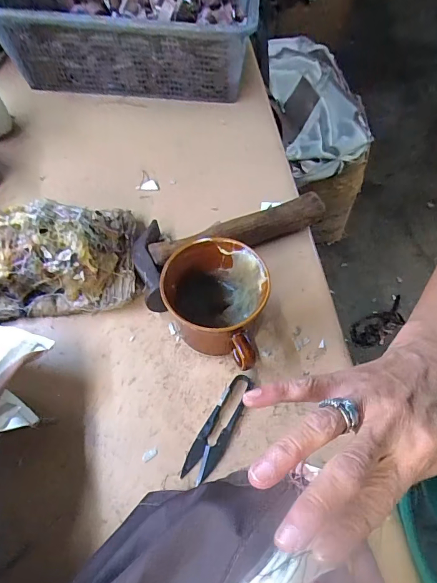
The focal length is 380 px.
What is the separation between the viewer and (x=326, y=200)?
1172 millimetres

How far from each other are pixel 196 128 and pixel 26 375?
1.166ft

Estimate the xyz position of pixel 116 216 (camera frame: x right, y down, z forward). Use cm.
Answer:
(-10.1, -6.6, 42.4)

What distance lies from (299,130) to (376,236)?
0.493 meters

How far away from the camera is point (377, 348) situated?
1.164 metres

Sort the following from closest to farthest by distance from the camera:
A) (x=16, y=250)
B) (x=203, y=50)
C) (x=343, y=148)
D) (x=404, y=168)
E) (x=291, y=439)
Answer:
1. (x=291, y=439)
2. (x=16, y=250)
3. (x=203, y=50)
4. (x=343, y=148)
5. (x=404, y=168)

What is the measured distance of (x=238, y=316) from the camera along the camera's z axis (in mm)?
357

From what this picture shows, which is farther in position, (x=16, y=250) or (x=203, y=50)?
(x=203, y=50)

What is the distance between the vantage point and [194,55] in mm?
508

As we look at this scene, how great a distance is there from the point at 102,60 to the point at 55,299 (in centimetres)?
30.9

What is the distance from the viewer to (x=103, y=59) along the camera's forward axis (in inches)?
20.69

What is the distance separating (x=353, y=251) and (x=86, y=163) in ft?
3.610

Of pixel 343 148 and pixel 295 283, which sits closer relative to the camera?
pixel 295 283

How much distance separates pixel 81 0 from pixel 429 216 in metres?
1.330

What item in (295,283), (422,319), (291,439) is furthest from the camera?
(295,283)

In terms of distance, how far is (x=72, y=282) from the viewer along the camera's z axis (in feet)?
1.192

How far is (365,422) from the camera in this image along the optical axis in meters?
0.174

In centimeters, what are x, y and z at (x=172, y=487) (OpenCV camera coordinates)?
(-3.7, 16.0, 28.4)

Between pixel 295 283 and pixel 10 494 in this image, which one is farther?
pixel 295 283

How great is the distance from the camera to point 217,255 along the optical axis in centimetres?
35.2

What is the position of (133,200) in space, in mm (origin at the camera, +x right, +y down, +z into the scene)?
(-90, -89, 461)

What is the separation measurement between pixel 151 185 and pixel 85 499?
334mm

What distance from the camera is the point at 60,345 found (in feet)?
1.173
